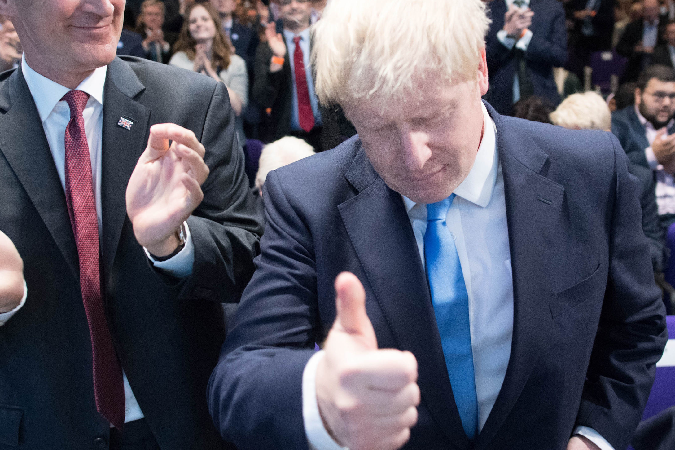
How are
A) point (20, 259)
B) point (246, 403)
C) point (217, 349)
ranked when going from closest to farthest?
point (246, 403) < point (20, 259) < point (217, 349)

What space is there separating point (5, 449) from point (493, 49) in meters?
3.37

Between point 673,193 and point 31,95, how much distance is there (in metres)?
3.60

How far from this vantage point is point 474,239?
1.00 metres

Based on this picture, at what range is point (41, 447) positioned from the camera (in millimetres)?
1166

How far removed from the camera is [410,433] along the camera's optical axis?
1009mm

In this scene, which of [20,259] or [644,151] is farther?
[644,151]

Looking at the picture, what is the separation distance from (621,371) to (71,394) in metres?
0.93

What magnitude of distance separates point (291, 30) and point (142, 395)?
3.57 meters

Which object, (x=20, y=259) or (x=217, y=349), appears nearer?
(x=20, y=259)

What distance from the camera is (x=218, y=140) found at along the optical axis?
1.19 meters

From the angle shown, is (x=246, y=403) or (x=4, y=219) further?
(x=4, y=219)

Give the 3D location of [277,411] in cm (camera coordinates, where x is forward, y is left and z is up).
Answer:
(79, 7, -22)

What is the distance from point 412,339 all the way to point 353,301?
0.30 metres

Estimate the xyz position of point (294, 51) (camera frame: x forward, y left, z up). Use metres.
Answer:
(4.27, 0.28, 1.12)

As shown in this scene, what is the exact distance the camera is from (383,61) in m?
0.79

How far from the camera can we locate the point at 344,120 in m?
3.58

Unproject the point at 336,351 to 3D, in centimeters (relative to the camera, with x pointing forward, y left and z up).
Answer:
(68, 0, -13)

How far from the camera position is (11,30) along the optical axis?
2.98m

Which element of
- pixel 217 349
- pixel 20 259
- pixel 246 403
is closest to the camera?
pixel 246 403

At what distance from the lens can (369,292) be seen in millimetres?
956

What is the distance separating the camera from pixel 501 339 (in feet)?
3.27

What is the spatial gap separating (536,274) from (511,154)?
7.2 inches
